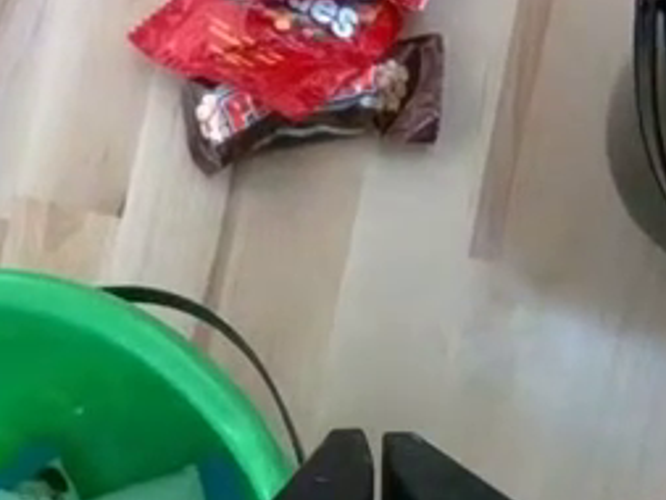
Q: Pixel (x=30, y=480) to pixel (x=569, y=293), how far? I need it in cm.
A: Around 20.8 centimetres.
Q: is pixel (x=259, y=298) closer than 59 centimetres to the camera
A: yes
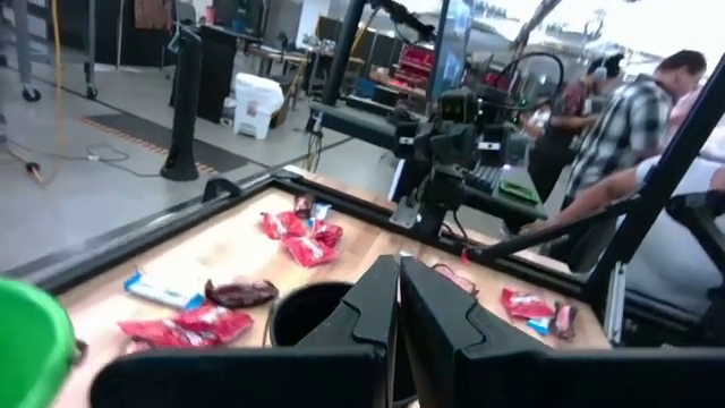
Q: Pixel (x=262, y=81) to pixel (x=278, y=116), how far? I need it in cm.
A: Around 76.6 centimetres.
Q: is pixel (x=480, y=277) closer than 40 centimetres to the camera
A: no
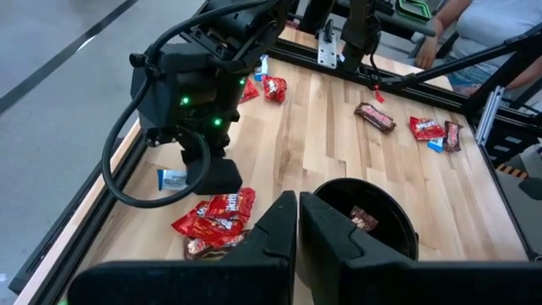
Q: Pixel (x=211, y=135) to pixel (x=176, y=241), how far? I need it in cm.
A: Around 16.1 centimetres.
Q: is pixel (x=192, y=32) closer than 44 centimetres to the camera
A: yes
